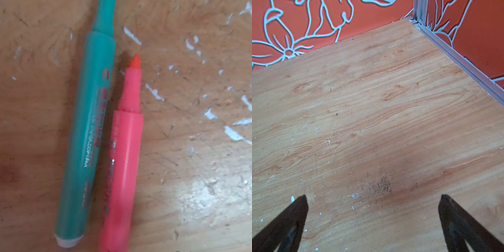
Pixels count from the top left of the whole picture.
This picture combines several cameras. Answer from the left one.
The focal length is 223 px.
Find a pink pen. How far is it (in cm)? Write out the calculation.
Position in the image: (122, 173)
Opposite edges: (108, 180), (136, 183)
Size in the image = √((136 − 108)² + (183 − 180)²) = 28 px
Actual size ≈ 1.3 cm
Distance from the camera = focal length × actual size / size in the image = 223 × 1.3 / 28 = 10.4 cm
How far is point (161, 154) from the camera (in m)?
0.122
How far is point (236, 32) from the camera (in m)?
0.116
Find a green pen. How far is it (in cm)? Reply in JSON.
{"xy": [84, 128], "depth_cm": 10.6}
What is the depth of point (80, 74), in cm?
10.6
